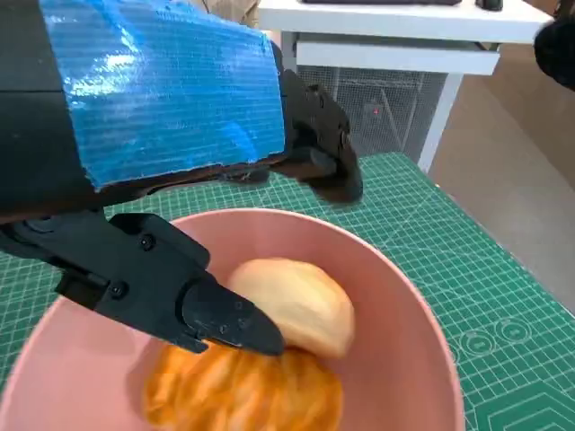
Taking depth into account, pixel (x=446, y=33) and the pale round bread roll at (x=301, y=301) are 87 cm apart.
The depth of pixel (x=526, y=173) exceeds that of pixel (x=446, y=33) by 76 cm.
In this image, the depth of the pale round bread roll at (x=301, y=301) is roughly 20 cm.
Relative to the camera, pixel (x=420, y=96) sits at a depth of 117 cm.
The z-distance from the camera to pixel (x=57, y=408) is 16 cm.
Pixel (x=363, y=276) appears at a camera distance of 21 cm.
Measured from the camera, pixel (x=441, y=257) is 33 cm away.
